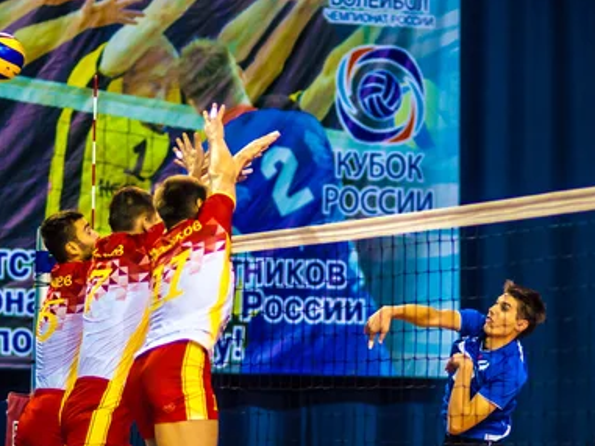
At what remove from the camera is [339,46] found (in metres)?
13.3

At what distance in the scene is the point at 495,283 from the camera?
13.8 meters

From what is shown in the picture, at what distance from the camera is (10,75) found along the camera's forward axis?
1028cm

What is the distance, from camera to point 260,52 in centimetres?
1311

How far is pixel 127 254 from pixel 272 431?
6.51 m

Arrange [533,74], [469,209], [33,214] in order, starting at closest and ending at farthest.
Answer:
[469,209]
[33,214]
[533,74]

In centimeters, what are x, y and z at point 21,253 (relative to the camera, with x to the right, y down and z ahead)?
(-235, 26, 1218)

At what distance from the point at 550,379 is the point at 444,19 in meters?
3.61

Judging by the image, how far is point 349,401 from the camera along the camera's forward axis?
13541 mm

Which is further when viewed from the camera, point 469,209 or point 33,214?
point 33,214

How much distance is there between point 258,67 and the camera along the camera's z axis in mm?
13110

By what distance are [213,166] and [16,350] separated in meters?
5.88

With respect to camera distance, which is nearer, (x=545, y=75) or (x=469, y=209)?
(x=469, y=209)

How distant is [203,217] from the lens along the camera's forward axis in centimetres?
665

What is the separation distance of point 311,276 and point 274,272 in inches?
13.7

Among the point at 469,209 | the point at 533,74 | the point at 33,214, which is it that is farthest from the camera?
the point at 533,74

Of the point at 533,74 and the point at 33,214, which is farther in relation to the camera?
the point at 533,74

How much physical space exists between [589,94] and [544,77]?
19.8 inches

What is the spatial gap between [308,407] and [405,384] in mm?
940

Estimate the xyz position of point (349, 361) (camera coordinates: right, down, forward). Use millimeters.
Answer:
(456, 1223, 12776)

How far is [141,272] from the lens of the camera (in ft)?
23.9

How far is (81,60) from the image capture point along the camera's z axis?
12.6m

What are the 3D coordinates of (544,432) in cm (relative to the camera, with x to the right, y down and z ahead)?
(235, 201, 1384)
